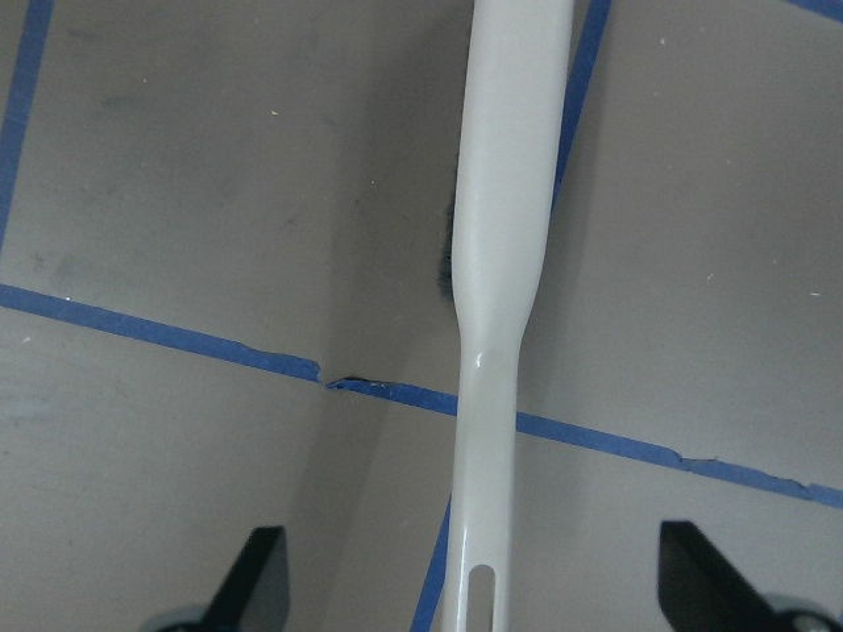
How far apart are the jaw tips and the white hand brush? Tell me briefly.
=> 18.1 centimetres, roughly.
